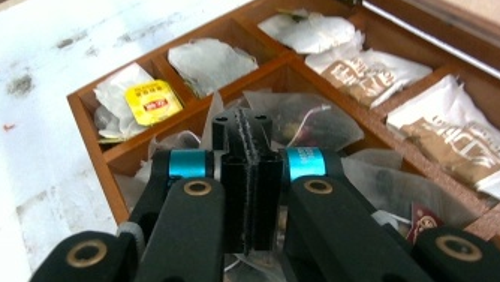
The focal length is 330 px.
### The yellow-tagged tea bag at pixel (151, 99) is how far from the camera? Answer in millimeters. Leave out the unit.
195

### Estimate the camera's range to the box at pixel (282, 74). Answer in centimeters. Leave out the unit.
19.2

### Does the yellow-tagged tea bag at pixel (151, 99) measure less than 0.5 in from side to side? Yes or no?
No

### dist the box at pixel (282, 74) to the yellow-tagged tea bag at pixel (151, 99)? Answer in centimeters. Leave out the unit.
7.9

